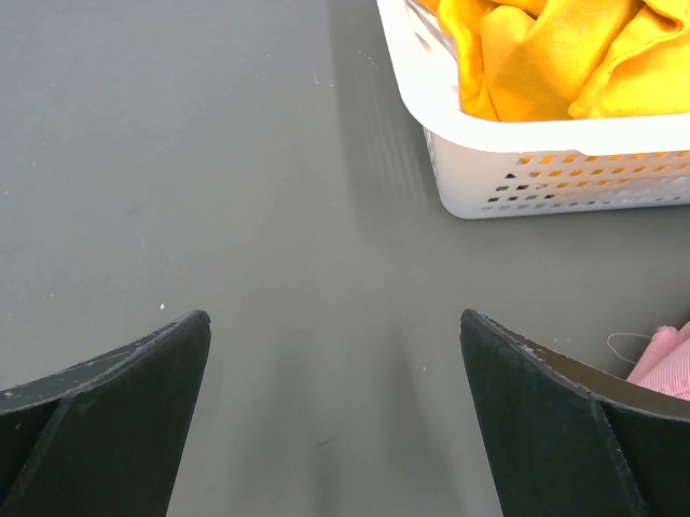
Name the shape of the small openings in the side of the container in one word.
Rectangular
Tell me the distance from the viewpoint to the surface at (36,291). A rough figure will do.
25 cm
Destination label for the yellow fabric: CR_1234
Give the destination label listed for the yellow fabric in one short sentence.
The destination label for the yellow fabric is CR_1234.
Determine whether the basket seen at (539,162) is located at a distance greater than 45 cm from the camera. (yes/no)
No
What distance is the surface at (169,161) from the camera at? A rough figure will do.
30 cm
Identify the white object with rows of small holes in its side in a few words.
A white plastic basket
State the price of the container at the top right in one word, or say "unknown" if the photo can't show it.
Unknown
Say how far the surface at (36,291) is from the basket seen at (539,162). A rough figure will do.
28 cm
